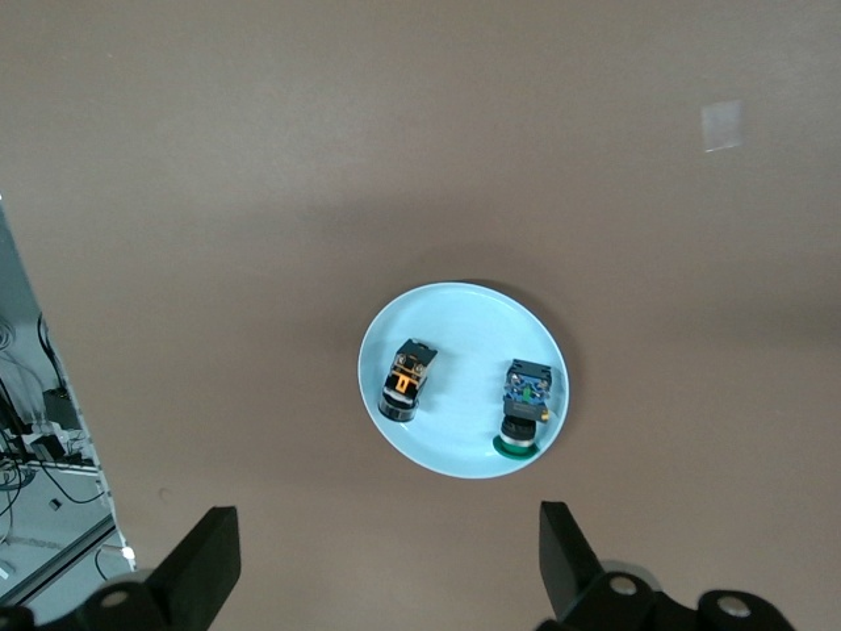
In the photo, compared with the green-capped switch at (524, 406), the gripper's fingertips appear lower.
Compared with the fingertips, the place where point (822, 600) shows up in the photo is lower.
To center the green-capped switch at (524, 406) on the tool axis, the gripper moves 9 centimetres right and 3 centimetres down.
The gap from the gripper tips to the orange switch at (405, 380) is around 27 centimetres.
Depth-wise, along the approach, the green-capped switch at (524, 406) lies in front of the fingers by 25 centimetres.
